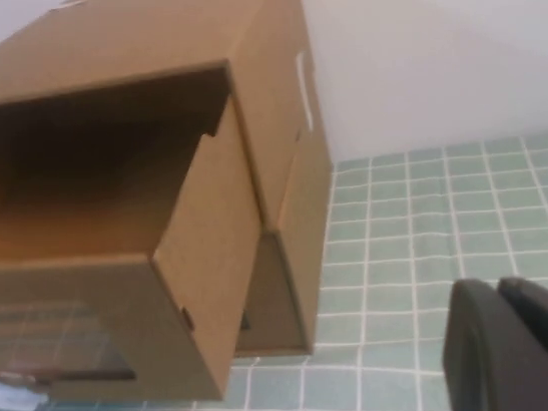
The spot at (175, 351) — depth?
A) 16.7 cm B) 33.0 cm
B) 33.0 cm

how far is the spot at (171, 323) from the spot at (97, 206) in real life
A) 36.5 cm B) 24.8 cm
B) 24.8 cm

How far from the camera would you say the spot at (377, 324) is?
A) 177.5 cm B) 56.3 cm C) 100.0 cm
B) 56.3 cm

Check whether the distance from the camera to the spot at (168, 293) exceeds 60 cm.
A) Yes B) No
B) No

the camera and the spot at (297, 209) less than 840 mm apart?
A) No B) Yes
B) Yes

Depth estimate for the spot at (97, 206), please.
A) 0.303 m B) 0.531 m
B) 0.531 m

